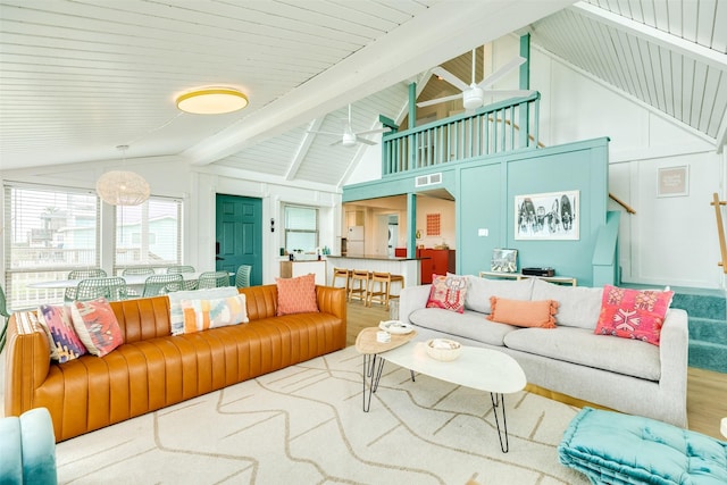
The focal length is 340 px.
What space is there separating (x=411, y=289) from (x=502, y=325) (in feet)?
3.42

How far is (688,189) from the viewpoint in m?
4.92

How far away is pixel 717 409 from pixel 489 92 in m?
3.64

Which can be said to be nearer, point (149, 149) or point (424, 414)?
point (424, 414)

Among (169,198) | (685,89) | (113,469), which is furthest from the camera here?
(169,198)

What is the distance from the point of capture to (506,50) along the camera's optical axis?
688cm

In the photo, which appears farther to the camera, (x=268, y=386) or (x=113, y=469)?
(x=268, y=386)

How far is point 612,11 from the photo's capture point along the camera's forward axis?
3432 mm

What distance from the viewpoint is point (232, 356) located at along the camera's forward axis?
9.12ft

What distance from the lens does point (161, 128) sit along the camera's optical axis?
381 centimetres

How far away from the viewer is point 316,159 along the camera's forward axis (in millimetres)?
7551

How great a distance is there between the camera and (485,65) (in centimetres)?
717

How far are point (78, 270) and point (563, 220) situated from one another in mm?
6733

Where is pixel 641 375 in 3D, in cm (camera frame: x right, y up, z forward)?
(183, -88, 222)

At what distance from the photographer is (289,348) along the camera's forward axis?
319cm

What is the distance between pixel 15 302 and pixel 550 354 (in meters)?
6.29

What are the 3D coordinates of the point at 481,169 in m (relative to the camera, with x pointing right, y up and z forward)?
(1.97, 1.22, 5.68)

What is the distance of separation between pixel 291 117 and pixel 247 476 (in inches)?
132

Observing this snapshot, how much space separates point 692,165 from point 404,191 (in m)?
4.41

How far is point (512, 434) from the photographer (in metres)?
2.12

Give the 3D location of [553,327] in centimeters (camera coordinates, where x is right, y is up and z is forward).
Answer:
(165, -74, 293)

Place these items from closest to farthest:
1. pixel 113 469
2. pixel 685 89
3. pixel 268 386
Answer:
pixel 113 469 < pixel 268 386 < pixel 685 89

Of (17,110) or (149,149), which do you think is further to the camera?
(149,149)
